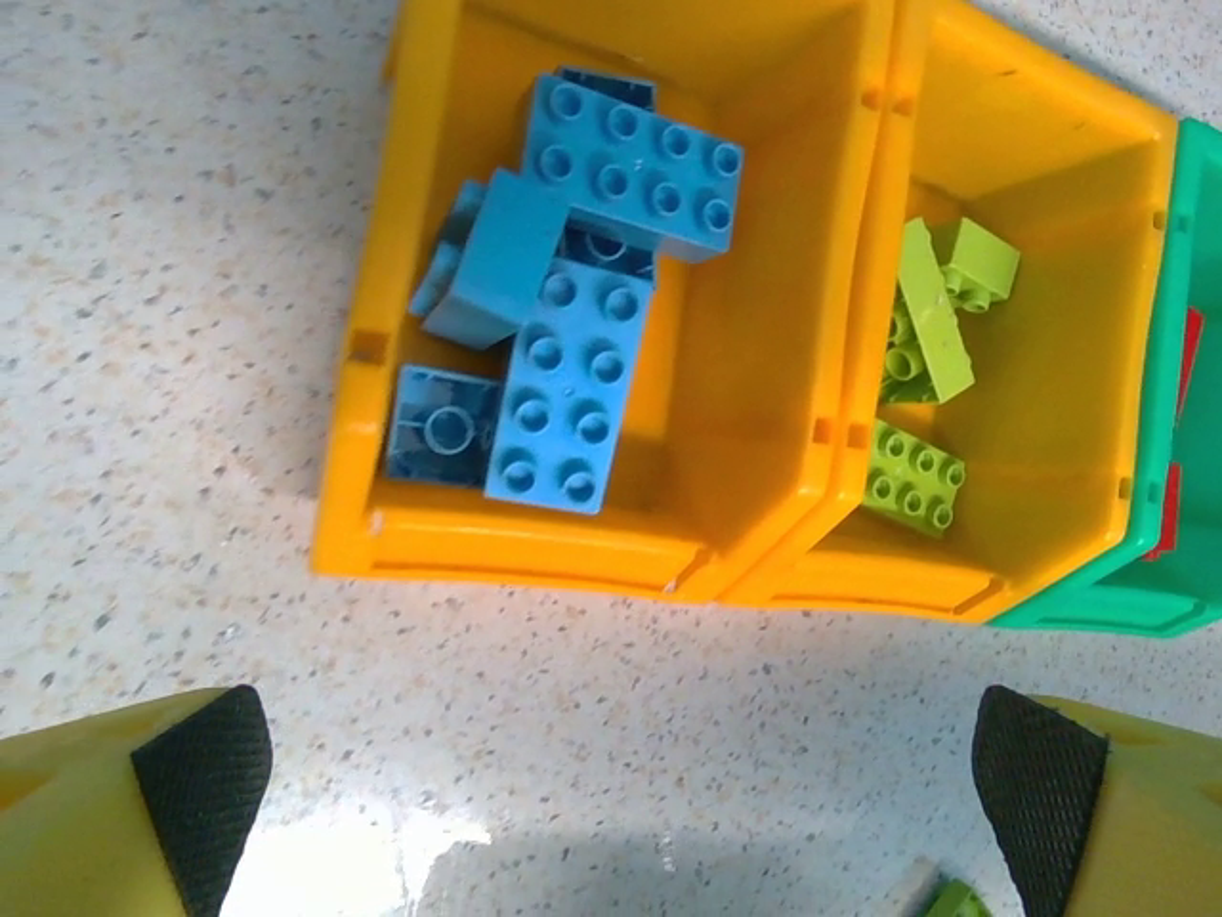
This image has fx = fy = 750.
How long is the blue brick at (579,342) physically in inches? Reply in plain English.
The true length of the blue brick at (579,342), not its pixel size, is 2.4 in.

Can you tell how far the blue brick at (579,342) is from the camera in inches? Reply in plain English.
The distance from the camera to the blue brick at (579,342) is 7.5 in.

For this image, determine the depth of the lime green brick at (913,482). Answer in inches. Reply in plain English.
The camera is separated from the lime green brick at (913,482) by 10.9 in.

